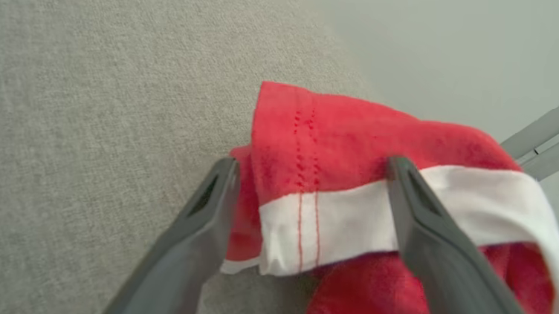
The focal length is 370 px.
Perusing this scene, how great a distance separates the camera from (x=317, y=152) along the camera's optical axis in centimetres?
10.7

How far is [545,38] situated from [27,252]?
2.142ft

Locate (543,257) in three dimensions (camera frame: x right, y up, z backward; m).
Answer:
(0.069, -0.026, -0.092)

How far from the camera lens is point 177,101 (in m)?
0.206

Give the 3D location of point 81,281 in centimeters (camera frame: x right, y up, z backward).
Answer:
(-7.1, -4.5, -13.7)

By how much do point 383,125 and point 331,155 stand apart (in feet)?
0.069

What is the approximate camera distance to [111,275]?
5.65 inches

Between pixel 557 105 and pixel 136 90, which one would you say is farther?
pixel 557 105

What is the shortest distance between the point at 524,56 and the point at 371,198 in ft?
1.910

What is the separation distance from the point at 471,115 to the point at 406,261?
0.602 meters

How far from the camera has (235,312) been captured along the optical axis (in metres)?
0.158

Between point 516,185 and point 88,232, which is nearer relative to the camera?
point 516,185

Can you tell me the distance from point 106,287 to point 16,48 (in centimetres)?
12.2

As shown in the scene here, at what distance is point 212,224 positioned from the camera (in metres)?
0.090

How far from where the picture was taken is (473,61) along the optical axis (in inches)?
23.20

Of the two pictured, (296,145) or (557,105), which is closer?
(296,145)

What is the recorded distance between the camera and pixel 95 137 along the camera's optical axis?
170 millimetres

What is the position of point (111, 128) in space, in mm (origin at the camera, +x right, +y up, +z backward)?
(-79, 13, -176)

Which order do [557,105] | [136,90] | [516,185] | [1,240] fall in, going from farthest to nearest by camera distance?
[557,105] > [136,90] > [1,240] > [516,185]

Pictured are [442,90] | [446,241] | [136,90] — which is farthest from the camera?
[442,90]

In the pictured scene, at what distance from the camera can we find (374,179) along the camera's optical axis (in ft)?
0.350

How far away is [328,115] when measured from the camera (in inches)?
4.60

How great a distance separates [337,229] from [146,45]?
0.171 m
